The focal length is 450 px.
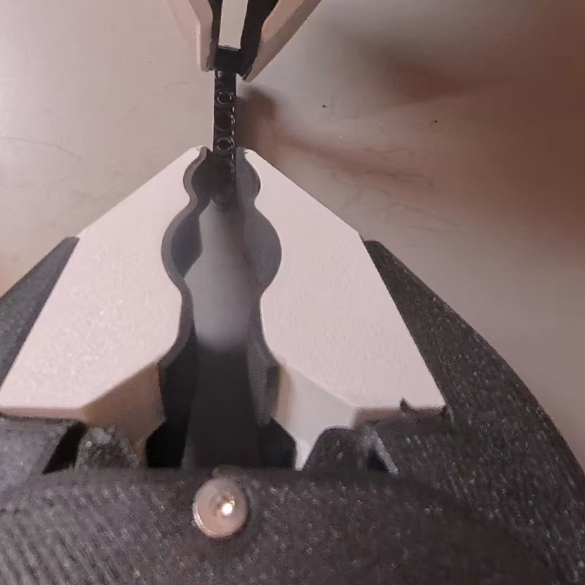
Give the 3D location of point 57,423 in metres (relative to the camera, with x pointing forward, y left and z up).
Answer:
(0.064, 0.033, -0.017)

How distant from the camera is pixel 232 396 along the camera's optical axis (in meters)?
0.14

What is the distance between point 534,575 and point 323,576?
0.069 ft

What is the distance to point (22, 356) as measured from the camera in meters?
0.07

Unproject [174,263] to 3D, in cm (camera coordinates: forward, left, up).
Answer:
(9.7, 2.6, 0.7)

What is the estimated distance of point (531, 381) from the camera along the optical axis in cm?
16.1

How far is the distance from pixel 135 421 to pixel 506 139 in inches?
6.18

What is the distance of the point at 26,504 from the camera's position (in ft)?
0.17

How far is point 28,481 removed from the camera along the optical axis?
0.06m

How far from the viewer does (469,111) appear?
0.544 ft

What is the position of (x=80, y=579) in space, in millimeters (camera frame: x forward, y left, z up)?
(49, 22, -27)

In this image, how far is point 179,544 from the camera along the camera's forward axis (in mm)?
53

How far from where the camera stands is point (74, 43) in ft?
0.47

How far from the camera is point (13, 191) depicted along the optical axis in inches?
5.33
